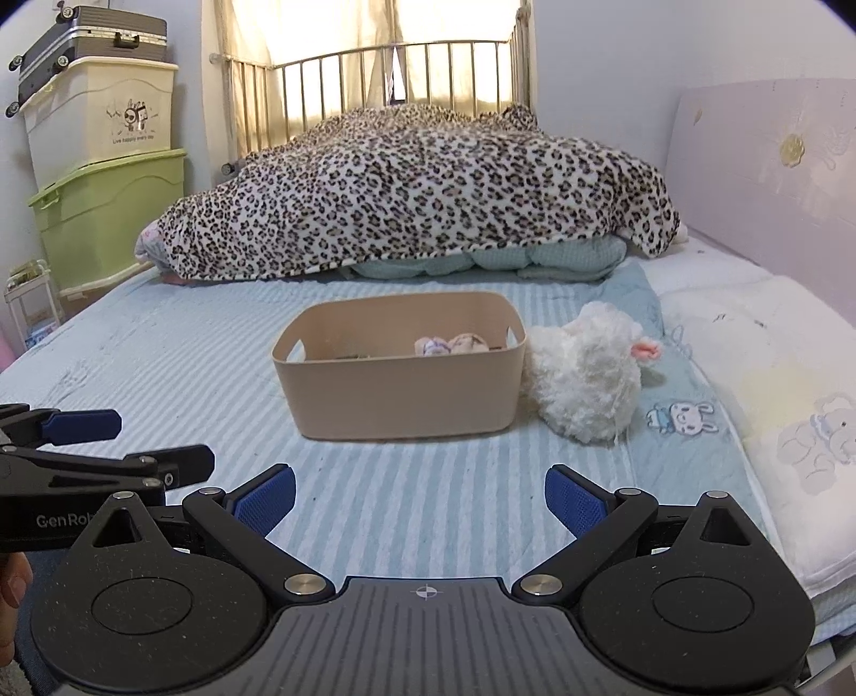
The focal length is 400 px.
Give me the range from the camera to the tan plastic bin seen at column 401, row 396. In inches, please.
around 17.1 in
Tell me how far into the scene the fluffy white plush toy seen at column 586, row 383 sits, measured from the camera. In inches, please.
around 16.7 in
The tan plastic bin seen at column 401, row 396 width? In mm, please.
around 272 mm
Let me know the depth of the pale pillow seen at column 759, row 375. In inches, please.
around 16.6 in
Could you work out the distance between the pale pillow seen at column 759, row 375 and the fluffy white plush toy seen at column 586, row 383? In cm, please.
around 29.2 cm
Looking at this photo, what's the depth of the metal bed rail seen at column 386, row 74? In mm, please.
around 1734 mm
